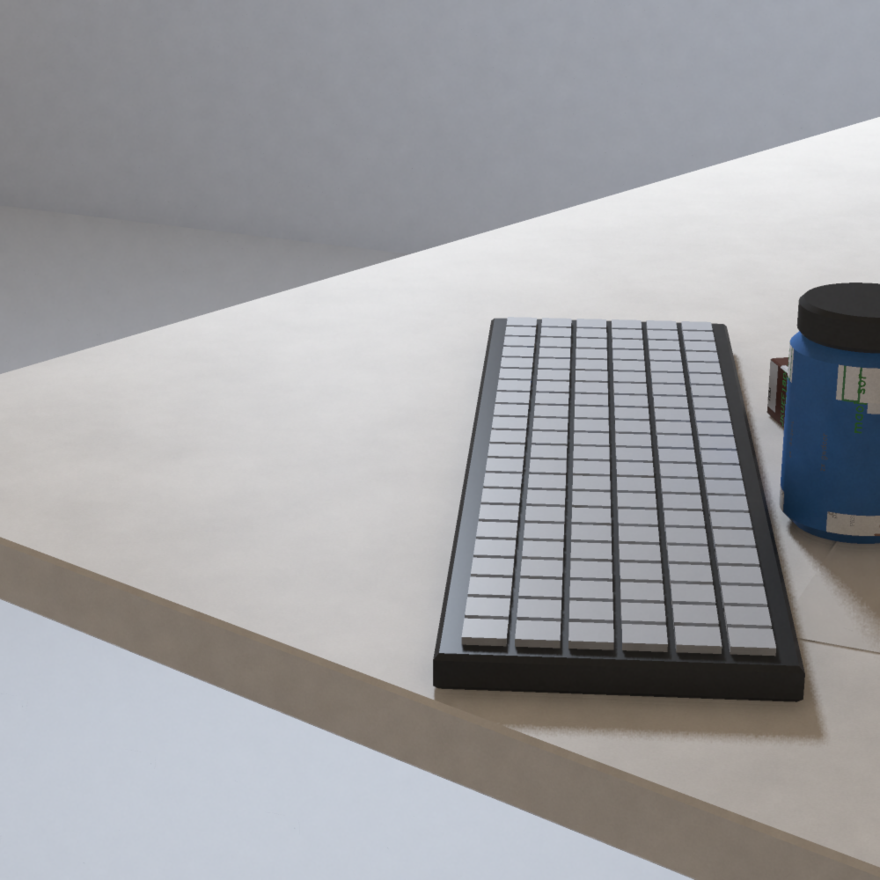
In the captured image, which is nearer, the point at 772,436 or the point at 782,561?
the point at 782,561

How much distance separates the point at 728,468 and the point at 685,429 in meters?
0.05

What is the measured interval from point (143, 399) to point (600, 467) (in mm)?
263

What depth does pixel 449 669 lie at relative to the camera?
2.328 ft

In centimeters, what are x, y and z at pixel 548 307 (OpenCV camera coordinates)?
(6.4, -7.8, 118.7)

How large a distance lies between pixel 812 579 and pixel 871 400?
0.08 m

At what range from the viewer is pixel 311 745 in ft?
8.53

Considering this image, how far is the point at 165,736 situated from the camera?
2.62m

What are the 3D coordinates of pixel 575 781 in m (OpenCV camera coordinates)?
(0.045, 0.114, 0.671)

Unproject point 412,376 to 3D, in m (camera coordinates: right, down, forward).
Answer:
(-0.015, -0.034, 1.060)

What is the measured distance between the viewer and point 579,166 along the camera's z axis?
477.9cm

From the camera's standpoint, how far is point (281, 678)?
75.2 centimetres

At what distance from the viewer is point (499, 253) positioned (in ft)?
4.30

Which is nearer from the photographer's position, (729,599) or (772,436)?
(729,599)

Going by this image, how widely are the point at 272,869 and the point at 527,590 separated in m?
1.64

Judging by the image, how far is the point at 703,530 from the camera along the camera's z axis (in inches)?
31.98

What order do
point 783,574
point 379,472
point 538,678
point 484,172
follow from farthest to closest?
point 484,172, point 379,472, point 783,574, point 538,678

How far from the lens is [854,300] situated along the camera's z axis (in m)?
0.83

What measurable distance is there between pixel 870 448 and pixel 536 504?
139 mm

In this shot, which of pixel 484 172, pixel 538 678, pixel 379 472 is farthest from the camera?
pixel 484 172

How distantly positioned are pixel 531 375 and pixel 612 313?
173 mm

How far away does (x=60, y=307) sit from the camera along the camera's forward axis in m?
4.56
